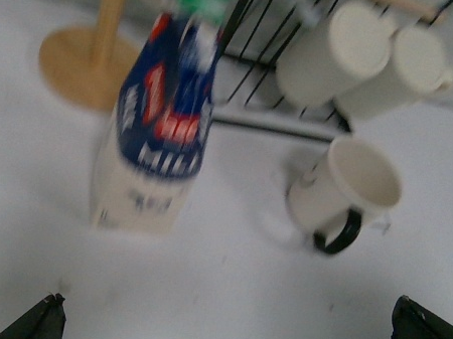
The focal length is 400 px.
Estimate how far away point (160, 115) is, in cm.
23.9
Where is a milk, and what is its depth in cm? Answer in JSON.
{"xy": [159, 138], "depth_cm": 24.3}
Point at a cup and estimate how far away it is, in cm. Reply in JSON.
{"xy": [345, 193], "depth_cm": 38.0}
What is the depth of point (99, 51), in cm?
42.1
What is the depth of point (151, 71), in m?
0.269
